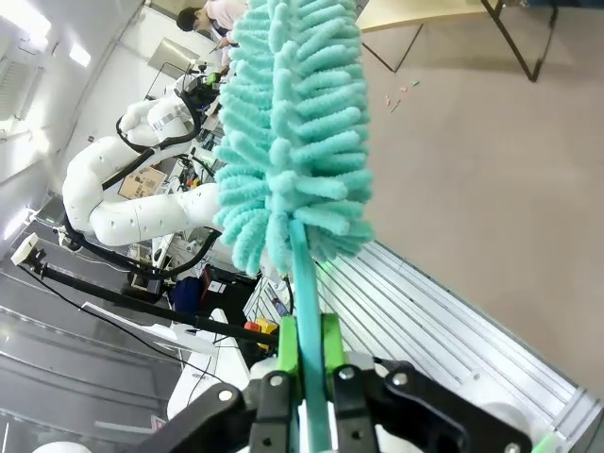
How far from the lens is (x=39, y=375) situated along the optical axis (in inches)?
88.56

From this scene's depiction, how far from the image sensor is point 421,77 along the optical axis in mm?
683

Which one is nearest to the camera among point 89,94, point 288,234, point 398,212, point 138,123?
point 288,234

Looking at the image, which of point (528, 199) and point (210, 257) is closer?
point (528, 199)

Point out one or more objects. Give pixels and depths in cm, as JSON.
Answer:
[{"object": "teal fluffy duster", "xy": [292, 133], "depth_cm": 14.6}]

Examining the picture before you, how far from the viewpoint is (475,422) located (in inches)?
2.96

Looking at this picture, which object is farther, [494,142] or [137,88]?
[137,88]

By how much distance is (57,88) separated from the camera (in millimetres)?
3152

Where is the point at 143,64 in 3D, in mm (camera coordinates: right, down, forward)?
(-2841, -3015, 5124)

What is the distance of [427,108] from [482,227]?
12.12 inches

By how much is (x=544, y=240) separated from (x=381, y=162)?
0.393 meters

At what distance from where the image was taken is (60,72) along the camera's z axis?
2981 mm

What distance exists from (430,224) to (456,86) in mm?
296

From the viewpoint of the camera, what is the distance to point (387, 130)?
2.366 ft

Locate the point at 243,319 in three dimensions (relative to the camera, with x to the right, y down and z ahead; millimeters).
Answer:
(-443, 642, 2451)

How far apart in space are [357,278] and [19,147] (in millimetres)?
3997

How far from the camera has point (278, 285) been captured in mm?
1060

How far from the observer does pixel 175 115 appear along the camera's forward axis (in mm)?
936
